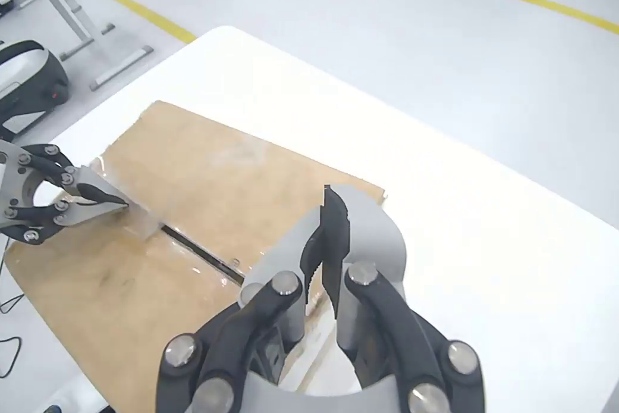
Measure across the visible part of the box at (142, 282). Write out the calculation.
True span ~ 24.2 cm
Opposite edges: (74, 359), (268, 142)
Span in pixels = sqrt((268 - 74)**2 + (359 - 142)**2) = 291 px
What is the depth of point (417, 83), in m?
1.411
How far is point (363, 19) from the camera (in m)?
1.729
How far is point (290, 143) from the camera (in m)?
0.500
